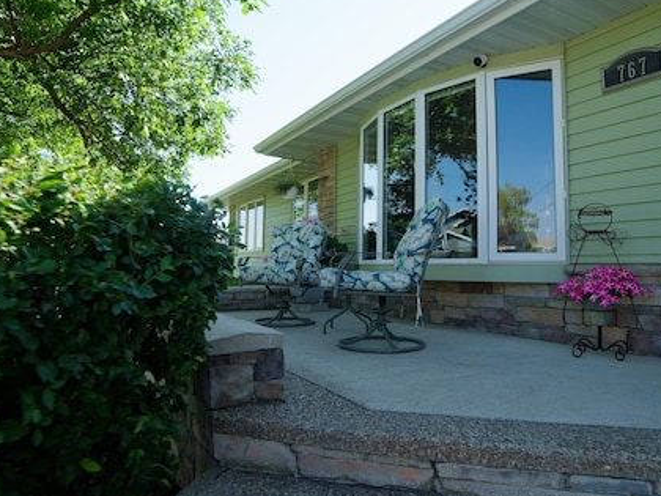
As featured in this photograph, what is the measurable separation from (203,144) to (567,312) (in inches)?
197

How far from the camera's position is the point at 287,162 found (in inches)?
322

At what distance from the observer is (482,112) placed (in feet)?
13.1

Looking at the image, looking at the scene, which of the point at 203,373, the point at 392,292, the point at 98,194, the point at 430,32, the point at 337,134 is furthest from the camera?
the point at 337,134

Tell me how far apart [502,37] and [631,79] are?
93 cm

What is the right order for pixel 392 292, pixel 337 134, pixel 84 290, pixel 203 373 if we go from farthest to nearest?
pixel 337 134 > pixel 392 292 > pixel 203 373 > pixel 84 290

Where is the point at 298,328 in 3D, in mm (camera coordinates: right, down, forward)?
(-296, 721, 4388)

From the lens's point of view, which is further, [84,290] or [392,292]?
[392,292]

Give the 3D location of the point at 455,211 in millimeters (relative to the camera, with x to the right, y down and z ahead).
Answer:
(1080, -317, 4227)

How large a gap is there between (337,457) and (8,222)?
4.04 ft

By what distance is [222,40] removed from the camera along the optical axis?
6784 mm

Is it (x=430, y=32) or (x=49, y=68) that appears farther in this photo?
(x=49, y=68)

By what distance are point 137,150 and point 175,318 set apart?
550 cm

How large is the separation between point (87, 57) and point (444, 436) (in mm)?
5627

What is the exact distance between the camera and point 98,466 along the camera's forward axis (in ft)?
4.22

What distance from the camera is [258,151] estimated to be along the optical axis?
7.29 m

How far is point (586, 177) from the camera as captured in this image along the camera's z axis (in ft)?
11.4

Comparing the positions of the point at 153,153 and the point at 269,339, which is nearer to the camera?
the point at 269,339

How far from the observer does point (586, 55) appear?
11.5 feet

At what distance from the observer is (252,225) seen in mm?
12230

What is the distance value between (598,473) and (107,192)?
171 cm

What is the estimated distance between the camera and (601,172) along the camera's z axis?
3379mm

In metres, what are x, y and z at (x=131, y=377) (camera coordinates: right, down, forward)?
(-0.55, 0.35, 1.33)
